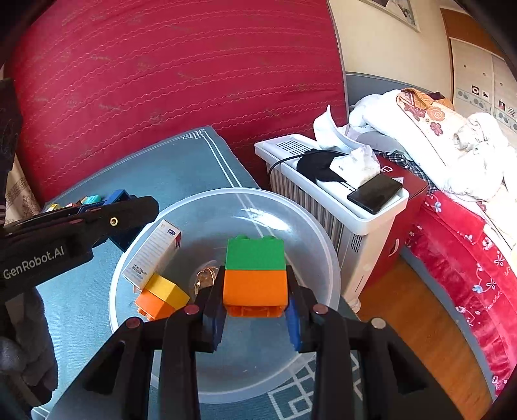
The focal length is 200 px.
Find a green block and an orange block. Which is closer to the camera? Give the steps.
Green block: at (245, 253), depth ≈ 10.4 cm
Orange block: at (151, 307), depth ≈ 14.7 cm
Comparison: 10.4 < 14.7
Answer: green block
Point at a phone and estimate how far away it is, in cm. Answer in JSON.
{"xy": [375, 191], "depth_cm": 38.8}
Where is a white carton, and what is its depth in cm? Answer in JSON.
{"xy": [155, 253], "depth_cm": 17.5}
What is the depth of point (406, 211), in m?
0.52
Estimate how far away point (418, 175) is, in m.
0.65
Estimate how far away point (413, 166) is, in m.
0.68
